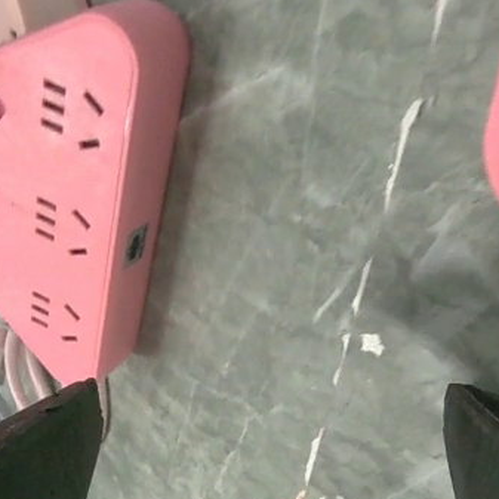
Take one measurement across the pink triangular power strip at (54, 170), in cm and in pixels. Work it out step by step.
True size ≈ 12.5 cm
Edge pixels: (4, 45), (128, 355)
Apparent size = sqrt((128 - 4)^2 + (355 - 45)^2) = 334 px
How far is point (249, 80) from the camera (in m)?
0.19
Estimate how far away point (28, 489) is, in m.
0.11
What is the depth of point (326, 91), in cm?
16.6
